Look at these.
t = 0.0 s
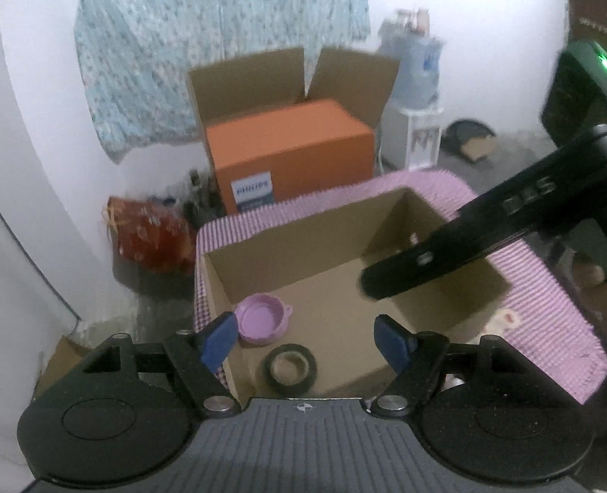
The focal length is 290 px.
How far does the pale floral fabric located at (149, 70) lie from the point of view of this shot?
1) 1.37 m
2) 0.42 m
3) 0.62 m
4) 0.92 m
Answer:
4
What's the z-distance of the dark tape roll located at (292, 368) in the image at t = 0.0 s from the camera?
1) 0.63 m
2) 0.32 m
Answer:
2
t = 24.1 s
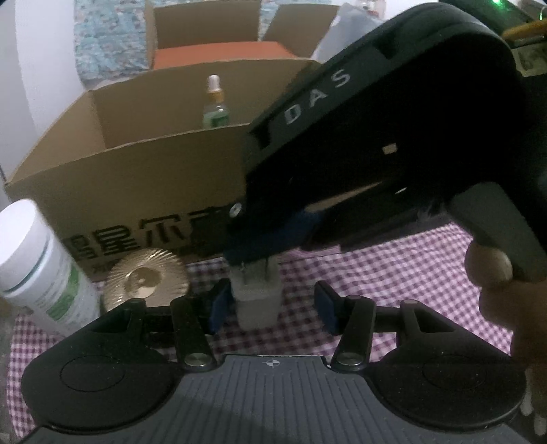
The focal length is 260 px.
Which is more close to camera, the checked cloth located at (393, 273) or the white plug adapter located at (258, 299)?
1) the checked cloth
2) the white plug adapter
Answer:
2
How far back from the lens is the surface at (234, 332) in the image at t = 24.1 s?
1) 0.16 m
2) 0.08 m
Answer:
1
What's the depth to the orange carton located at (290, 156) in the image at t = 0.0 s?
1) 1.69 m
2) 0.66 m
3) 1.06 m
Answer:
2
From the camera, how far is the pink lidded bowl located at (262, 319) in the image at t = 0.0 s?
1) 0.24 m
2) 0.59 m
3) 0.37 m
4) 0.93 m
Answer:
3
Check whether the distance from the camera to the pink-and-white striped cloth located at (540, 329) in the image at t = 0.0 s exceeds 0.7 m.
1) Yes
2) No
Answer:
2
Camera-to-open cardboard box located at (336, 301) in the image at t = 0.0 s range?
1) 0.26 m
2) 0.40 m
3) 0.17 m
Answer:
2
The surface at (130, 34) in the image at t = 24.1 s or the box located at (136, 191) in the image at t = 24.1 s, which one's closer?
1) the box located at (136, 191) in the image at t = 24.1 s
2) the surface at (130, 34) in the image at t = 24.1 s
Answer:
1
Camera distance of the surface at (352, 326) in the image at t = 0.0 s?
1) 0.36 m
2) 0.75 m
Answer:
1
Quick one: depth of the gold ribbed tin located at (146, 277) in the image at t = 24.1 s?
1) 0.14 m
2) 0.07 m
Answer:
1
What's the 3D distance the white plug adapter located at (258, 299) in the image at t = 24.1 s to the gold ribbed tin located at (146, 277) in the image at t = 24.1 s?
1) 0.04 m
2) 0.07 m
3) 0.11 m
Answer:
2
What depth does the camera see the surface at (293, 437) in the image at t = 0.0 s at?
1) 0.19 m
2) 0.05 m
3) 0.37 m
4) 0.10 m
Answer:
2
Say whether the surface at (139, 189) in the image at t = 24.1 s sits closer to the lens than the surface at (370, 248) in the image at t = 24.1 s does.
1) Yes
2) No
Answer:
1
